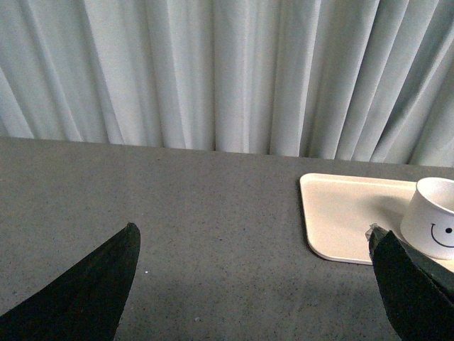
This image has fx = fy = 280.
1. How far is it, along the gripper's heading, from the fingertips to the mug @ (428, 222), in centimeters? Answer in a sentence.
Counting only the direction the gripper points, the mug @ (428, 222) is ahead of the jaw tips by 21cm.
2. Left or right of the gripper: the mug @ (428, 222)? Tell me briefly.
The mug @ (428, 222) lies to the gripper's right.
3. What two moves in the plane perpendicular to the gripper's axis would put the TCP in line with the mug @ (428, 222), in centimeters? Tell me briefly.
It's 26cm to the right and 17cm down.
